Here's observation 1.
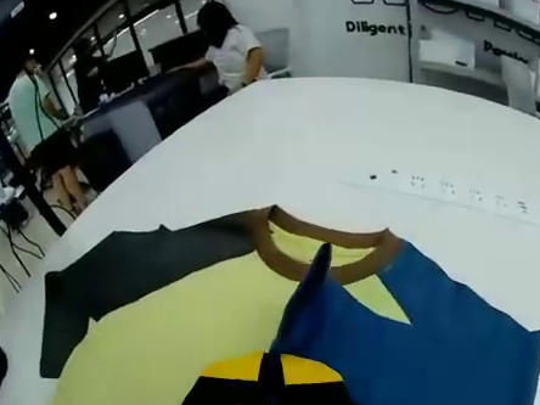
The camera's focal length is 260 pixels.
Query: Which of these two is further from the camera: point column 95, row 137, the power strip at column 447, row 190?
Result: point column 95, row 137
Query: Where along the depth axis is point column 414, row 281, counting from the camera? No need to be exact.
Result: approximately 19 cm
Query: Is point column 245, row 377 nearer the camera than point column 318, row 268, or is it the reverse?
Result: point column 245, row 377
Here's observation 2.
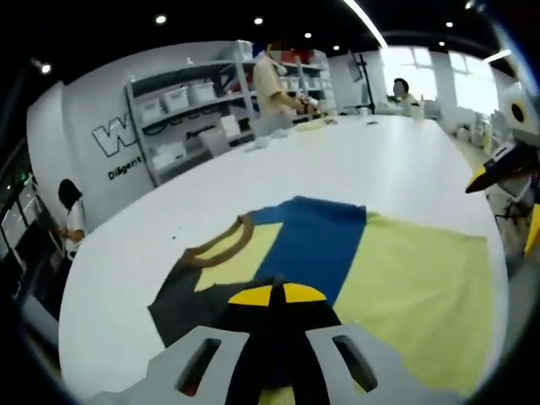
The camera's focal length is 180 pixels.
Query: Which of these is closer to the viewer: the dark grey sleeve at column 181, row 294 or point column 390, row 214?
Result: the dark grey sleeve at column 181, row 294
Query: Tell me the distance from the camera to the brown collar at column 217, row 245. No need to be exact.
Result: approximately 28 cm
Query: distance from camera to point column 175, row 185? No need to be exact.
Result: approximately 70 cm
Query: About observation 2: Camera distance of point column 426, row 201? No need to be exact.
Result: approximately 24 cm
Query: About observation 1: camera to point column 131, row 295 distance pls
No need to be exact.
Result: approximately 23 cm
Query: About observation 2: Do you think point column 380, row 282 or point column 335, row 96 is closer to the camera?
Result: point column 380, row 282
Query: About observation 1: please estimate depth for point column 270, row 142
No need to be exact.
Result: approximately 44 cm
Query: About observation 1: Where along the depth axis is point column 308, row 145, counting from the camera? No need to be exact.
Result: approximately 41 cm
